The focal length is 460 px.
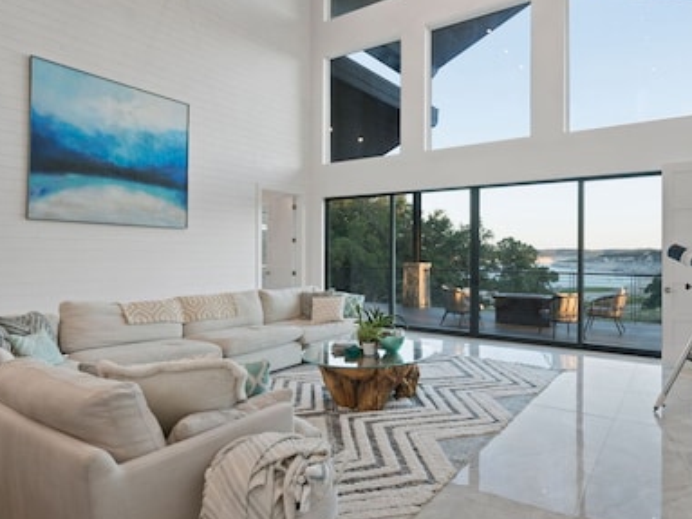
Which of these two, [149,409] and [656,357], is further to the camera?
[656,357]

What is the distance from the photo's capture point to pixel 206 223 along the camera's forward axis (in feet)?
22.5

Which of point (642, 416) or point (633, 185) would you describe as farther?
point (633, 185)

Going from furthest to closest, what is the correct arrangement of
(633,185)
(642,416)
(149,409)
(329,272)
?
1. (329,272)
2. (633,185)
3. (642,416)
4. (149,409)

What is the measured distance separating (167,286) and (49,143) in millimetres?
2041

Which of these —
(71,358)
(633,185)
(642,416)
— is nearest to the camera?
(642,416)

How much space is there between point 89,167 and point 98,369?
4321 millimetres

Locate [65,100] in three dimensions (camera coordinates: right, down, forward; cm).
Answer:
(-294, -174, 553)

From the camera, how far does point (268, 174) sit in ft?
25.0

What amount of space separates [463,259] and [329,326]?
7.68 ft

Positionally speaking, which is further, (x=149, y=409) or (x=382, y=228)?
(x=382, y=228)

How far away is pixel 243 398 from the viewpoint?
2.10 meters

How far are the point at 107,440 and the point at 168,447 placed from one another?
196 mm

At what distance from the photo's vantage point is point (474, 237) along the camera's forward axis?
642 centimetres

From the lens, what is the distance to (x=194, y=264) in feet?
22.0

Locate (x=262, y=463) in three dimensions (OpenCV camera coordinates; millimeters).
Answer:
(-255, 680, 1622)

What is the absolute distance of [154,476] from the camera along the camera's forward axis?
1.64 m

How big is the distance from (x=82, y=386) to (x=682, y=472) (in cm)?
287

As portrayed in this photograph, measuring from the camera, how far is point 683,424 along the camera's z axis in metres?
2.92

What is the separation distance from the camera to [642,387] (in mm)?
3761

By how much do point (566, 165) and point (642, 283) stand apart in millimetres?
1722

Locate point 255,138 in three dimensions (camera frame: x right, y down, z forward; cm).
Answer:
(-130, -189, 741)

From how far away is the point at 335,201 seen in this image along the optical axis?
26.6ft
